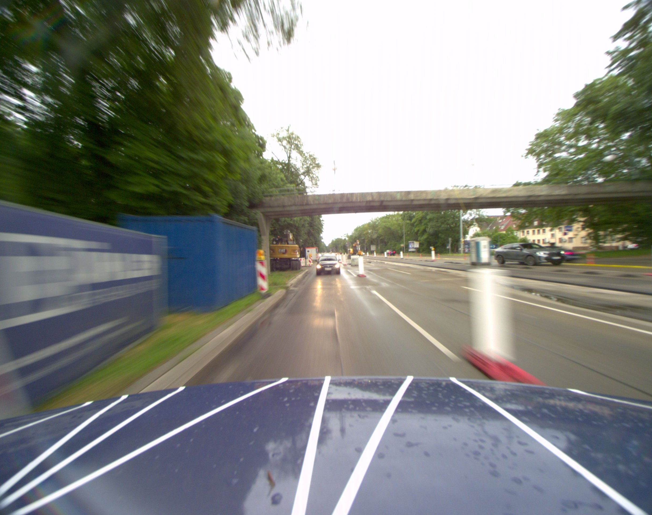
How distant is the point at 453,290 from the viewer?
935 cm

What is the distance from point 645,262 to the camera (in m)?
17.0

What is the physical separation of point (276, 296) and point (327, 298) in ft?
6.26

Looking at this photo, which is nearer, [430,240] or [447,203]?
[447,203]

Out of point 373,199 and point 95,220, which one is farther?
point 373,199

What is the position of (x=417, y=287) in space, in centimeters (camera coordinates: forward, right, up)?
(1055, 401, -129)

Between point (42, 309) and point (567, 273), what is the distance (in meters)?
18.0

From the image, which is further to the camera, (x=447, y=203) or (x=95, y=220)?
(x=447, y=203)

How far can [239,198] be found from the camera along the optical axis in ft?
47.5

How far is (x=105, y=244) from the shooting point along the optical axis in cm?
333

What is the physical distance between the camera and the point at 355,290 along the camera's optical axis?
34.9 feet

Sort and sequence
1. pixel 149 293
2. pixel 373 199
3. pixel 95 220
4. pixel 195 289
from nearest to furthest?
pixel 149 293 → pixel 195 289 → pixel 95 220 → pixel 373 199

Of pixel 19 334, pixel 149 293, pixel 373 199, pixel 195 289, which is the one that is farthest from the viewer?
pixel 373 199

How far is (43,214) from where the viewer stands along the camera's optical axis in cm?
692

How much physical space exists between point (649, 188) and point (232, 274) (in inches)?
1127

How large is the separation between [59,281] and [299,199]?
15.2 m

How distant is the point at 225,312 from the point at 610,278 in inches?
584

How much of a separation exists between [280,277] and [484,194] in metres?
15.4

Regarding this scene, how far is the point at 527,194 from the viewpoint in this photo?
17118mm

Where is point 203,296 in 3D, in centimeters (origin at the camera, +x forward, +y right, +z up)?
(576, -288, -91)

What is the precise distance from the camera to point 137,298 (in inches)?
160

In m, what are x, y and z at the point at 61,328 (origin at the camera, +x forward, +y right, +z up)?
(2.54, -2.72, -0.73)

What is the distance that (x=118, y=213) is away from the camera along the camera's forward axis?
8.30 m
